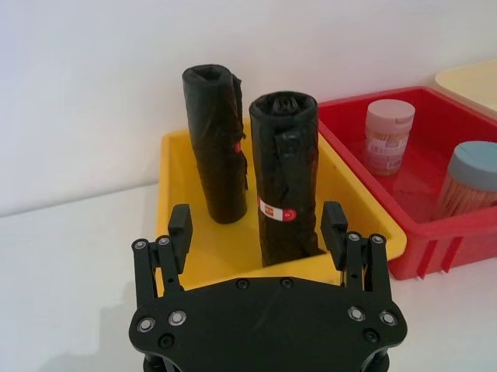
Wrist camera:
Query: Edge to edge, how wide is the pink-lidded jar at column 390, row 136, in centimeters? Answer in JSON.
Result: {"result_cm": 4.7}
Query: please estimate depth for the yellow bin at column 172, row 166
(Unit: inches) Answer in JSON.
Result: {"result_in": 13.4}
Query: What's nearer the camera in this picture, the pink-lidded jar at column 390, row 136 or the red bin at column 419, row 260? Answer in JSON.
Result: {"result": "red bin"}
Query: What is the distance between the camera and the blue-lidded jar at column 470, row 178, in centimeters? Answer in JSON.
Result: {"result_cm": 25.2}
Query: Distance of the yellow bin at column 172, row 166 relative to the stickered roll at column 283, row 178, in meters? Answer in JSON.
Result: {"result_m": 0.184}
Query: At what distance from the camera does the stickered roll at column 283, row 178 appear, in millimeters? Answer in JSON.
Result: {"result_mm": 191}
